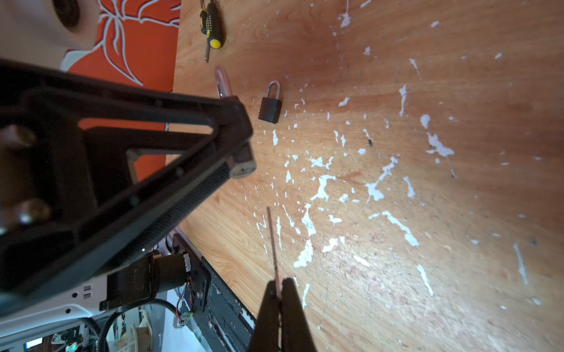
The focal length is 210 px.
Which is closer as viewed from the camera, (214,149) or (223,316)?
(214,149)

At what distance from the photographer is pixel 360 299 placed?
18.9 centimetres

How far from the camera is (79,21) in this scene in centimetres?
10.7

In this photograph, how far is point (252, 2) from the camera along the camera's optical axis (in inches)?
12.86

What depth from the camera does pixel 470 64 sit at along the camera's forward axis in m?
0.138

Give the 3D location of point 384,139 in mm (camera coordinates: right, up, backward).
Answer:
(86, 29, -177)

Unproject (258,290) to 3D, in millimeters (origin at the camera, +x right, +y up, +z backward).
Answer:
(-32, -144, -292)

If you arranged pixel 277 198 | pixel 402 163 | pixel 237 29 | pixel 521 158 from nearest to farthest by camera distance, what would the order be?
pixel 521 158 < pixel 402 163 < pixel 277 198 < pixel 237 29

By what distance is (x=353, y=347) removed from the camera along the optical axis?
19.2cm

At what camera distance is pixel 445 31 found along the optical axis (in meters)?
0.148

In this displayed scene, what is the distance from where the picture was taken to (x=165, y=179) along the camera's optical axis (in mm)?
72

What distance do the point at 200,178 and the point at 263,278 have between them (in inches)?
9.59

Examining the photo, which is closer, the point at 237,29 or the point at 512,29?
the point at 512,29

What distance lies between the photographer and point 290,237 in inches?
9.94

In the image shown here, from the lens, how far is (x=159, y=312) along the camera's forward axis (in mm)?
609

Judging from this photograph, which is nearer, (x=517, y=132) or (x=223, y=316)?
(x=517, y=132)

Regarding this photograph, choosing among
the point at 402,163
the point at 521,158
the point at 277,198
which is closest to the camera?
the point at 521,158

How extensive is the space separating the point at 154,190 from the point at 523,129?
7.47 inches

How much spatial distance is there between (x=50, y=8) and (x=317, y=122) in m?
0.197

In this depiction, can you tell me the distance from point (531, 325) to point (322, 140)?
0.179m

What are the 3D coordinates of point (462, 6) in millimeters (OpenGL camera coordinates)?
(123, 109, -141)

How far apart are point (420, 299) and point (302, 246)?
11.4cm

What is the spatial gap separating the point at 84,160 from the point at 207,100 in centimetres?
4.6
